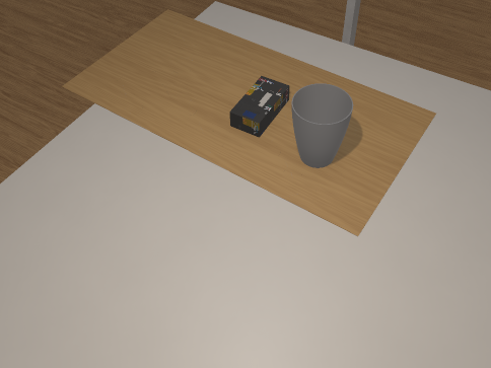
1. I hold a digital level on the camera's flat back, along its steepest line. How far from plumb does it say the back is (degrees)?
51
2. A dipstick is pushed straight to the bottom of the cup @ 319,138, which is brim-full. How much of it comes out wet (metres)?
0.10
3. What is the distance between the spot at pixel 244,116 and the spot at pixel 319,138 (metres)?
0.15
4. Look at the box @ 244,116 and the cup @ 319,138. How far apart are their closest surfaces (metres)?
0.06
